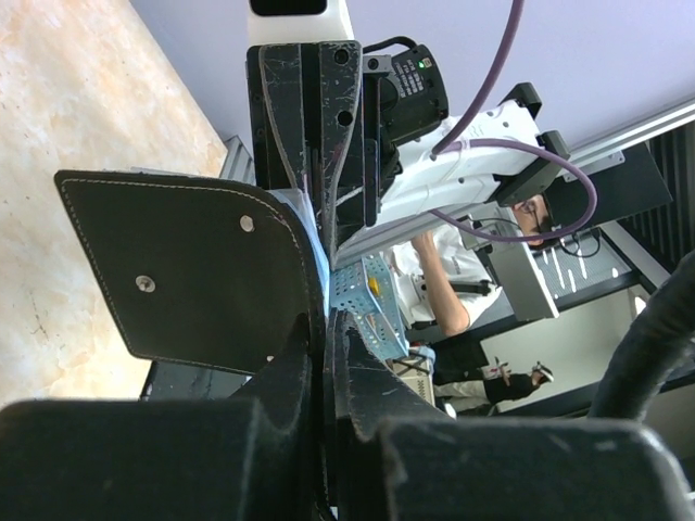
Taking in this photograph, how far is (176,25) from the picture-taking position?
66.7cm

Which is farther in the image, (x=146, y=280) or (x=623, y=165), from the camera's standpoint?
(x=623, y=165)

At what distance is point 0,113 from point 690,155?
4.196 meters

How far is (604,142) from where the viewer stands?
81.7cm

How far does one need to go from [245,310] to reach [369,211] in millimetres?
122

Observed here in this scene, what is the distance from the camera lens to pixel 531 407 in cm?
433.1

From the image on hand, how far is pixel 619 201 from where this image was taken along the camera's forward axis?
94.8 cm

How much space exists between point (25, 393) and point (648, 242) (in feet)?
17.249

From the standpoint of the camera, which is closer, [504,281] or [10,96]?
[10,96]

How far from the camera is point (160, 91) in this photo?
0.584 m

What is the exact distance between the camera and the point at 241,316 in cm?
17.6

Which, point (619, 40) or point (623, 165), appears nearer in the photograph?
point (619, 40)

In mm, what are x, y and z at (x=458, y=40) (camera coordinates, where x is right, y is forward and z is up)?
(166, 709, 330)

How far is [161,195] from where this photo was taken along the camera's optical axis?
163mm

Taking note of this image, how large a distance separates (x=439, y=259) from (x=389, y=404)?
1.431 m

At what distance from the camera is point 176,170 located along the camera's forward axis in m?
0.543

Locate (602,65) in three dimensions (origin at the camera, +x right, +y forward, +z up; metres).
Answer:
(0.398, 0.745, 0.305)
